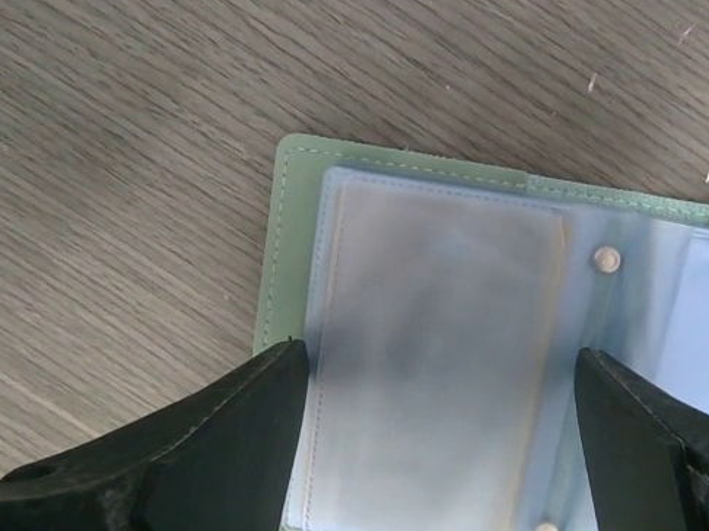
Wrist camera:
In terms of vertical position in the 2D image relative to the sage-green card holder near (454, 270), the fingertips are further down.
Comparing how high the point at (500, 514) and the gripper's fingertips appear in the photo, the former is lower.
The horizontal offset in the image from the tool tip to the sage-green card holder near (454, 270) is 0.2 inches right.
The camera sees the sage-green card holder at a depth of 5.9 inches.
